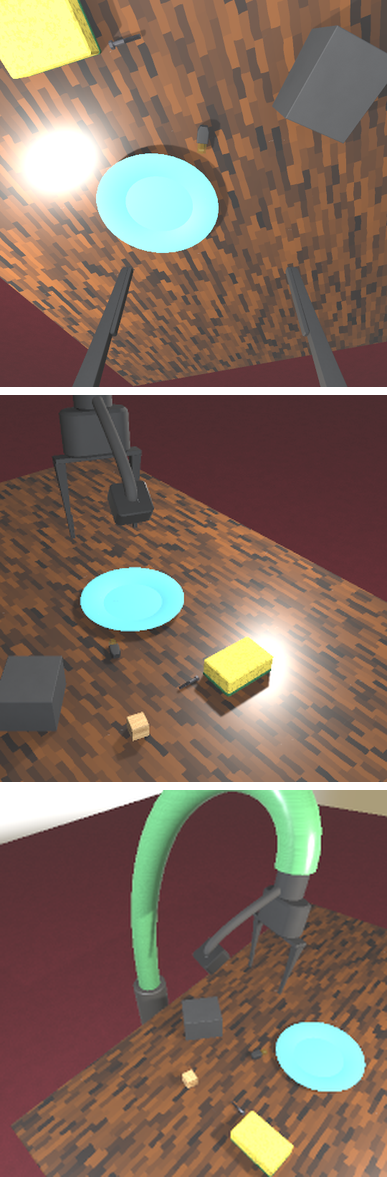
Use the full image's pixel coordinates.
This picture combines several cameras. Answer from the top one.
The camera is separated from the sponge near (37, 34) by 24.7 centimetres.
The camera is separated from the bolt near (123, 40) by 26.9 centimetres.
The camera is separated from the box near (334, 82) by 23.0 centimetres.
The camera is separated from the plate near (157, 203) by 38.4 centimetres.
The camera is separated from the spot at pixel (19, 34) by 24.7 centimetres.
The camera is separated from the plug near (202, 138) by 31.5 centimetres.
